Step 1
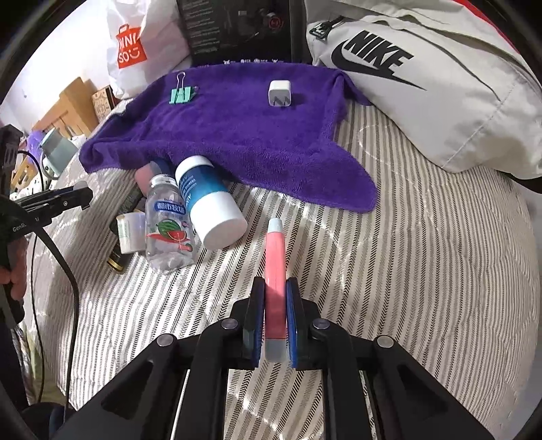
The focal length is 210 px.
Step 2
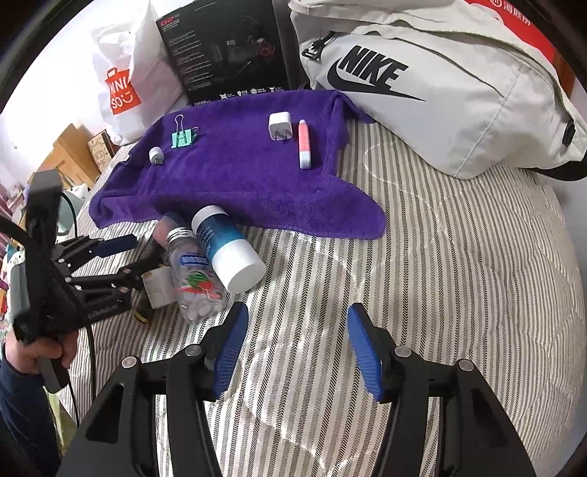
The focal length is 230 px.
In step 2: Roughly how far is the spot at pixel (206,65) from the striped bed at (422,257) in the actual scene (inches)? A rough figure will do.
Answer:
17
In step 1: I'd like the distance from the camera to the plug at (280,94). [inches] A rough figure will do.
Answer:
8
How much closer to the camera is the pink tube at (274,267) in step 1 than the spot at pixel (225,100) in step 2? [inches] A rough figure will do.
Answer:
7
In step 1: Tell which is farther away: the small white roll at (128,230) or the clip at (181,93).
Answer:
clip
